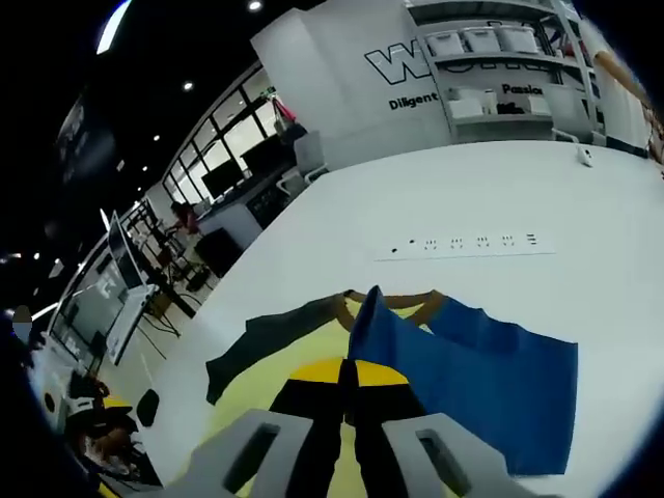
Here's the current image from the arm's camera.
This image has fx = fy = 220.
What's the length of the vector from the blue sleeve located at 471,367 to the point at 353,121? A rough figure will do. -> roughly 2457 mm
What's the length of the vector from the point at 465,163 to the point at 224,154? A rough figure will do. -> roughly 4414 mm
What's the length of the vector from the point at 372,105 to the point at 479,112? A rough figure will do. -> roughly 1176 mm
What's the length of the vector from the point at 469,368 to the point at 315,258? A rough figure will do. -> roughly 338 mm
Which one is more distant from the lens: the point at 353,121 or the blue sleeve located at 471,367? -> the point at 353,121
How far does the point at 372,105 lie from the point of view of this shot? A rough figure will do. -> roughly 1929 mm
